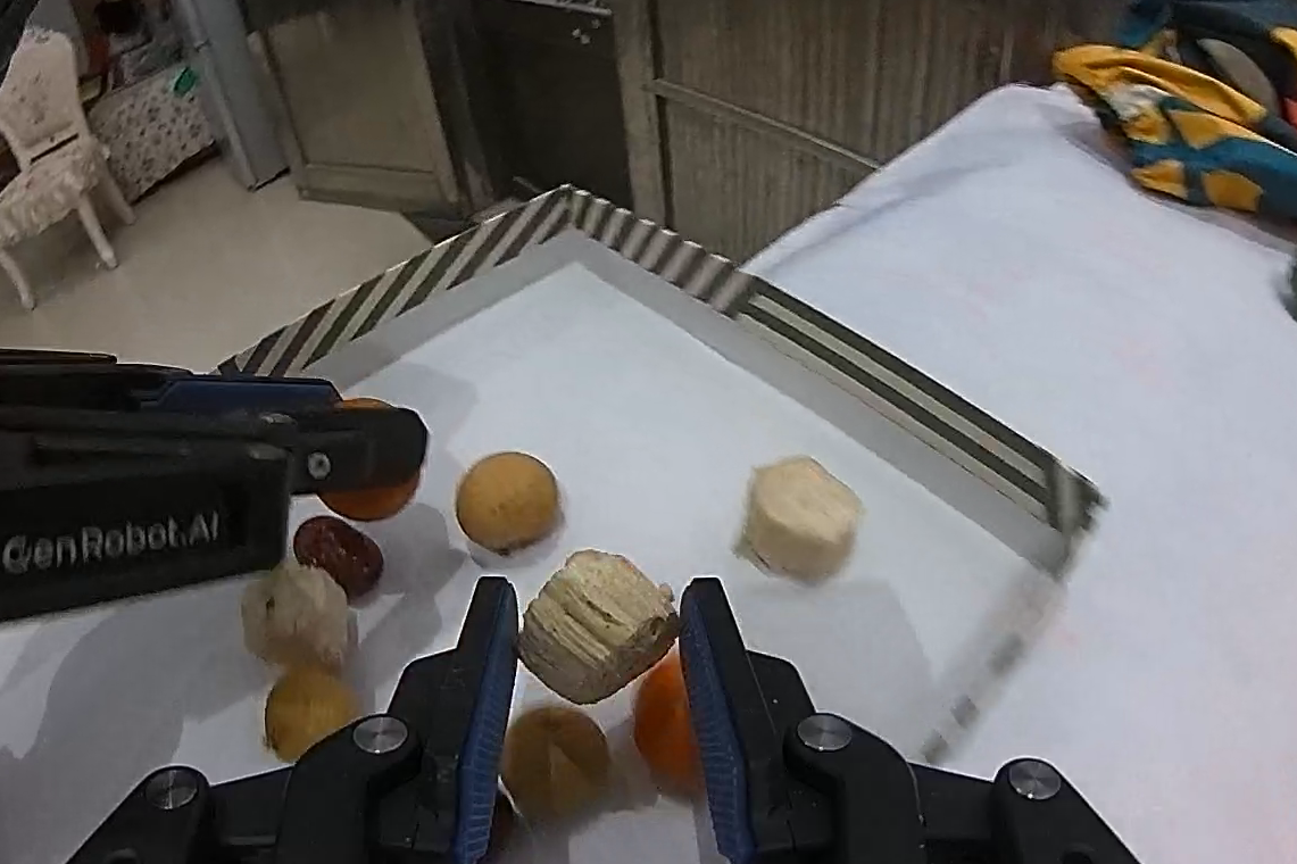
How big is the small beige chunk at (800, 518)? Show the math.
Physical span ≈ 3.0 cm
Opposite edges: (785, 573), (816, 462)
Span in the image = √((816 − 785)² + (573 − 462)²) = 115 px
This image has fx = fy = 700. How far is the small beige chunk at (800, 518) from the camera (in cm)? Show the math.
Distance from the camera = focal length × physical span ÷ span in the image = 700 × 3.0 ÷ 115 = 18.3 cm
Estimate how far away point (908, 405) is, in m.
0.184
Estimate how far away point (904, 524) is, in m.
0.184
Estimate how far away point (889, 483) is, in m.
0.194
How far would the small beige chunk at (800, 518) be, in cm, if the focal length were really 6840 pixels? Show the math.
Distance from the camera = focal length × physical span ÷ span in the image = 6840 × 3.0 ÷ 115 = 178.4 cm
